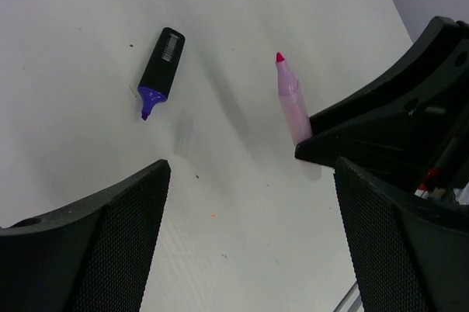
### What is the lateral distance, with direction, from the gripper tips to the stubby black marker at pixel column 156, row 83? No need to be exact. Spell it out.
Left: eight centimetres

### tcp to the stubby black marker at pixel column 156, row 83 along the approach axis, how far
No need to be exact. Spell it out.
Twelve centimetres

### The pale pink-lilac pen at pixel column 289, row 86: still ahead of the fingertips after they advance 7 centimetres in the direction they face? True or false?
False

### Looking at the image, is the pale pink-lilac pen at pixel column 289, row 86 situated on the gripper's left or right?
Right

